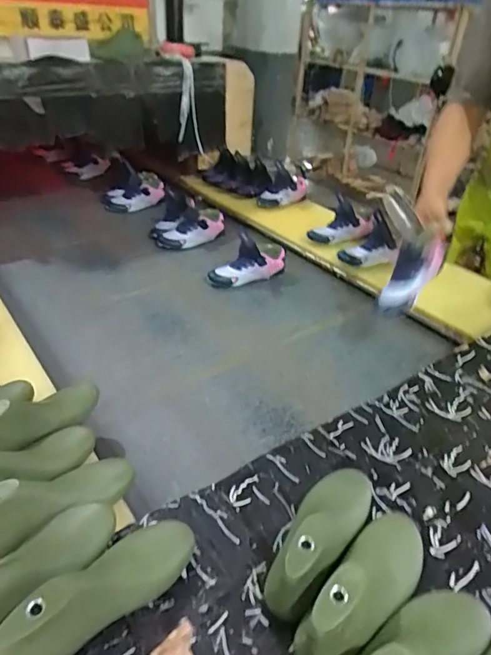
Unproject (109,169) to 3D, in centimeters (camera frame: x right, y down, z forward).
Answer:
(-54.4, -63.2, 190.1)

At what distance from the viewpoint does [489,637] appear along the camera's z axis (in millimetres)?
468

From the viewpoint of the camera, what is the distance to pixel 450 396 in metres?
0.83

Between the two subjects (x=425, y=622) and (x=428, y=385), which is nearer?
(x=425, y=622)

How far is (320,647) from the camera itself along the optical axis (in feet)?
1.39

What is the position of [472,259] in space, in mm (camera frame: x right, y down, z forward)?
(639, -192, 1334)

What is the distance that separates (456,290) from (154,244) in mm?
833

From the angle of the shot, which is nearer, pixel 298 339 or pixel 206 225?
pixel 298 339

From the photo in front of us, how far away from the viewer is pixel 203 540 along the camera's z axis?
563mm

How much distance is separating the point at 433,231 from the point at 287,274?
0.43 meters

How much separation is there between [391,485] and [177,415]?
35.9 cm

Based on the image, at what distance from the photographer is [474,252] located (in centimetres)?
133.0

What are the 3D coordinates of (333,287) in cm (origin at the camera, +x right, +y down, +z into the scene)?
(23.6, -10.7, 127.6)

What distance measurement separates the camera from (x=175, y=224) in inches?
55.88

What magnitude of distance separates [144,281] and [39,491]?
0.73m

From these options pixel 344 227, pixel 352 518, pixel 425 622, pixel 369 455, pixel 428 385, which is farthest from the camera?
pixel 344 227

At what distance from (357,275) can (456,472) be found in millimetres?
700

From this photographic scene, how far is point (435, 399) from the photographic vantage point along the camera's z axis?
2.691 feet

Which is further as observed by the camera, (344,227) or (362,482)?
(344,227)

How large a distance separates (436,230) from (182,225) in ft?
2.37

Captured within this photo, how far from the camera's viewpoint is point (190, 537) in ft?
1.76

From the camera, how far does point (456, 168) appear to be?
1.11 meters

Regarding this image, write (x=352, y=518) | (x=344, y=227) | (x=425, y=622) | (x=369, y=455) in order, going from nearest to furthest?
(x=425, y=622)
(x=352, y=518)
(x=369, y=455)
(x=344, y=227)
